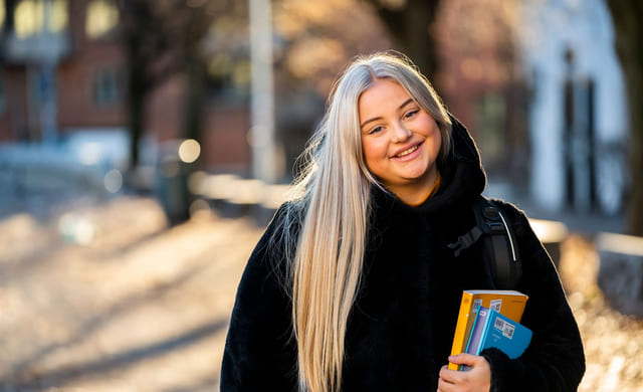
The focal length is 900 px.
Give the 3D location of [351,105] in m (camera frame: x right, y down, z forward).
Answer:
(0.09, -0.27, 2.71)

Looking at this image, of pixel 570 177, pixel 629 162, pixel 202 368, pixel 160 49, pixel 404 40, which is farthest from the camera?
pixel 160 49

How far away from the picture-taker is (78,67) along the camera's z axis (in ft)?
147

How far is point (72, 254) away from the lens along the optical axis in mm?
14031

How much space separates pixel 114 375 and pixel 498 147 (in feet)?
103

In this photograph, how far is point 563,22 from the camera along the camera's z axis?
61.8ft

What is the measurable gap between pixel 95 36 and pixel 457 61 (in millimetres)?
20118

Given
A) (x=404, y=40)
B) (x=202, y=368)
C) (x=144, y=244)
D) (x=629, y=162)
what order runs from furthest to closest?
(x=144, y=244) > (x=404, y=40) > (x=629, y=162) > (x=202, y=368)

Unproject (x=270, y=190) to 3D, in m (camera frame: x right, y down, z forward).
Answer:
(-1.13, -0.12, 19.92)

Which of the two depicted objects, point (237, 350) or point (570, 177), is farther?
point (570, 177)

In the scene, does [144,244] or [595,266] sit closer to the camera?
[595,266]

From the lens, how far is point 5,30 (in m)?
43.5

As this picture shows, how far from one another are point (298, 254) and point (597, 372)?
168 inches

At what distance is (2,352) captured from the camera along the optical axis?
7727 mm

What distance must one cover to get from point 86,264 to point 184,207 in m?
4.79

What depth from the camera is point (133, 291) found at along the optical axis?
10625mm

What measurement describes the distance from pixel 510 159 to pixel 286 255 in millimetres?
20681

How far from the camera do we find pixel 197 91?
75.2 feet

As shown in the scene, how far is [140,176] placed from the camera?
25672 mm

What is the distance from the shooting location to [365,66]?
278 cm

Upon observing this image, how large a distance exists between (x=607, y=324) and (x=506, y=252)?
538cm

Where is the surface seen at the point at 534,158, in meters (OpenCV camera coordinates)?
(4.85, -0.86, 20.39)

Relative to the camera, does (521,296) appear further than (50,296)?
No
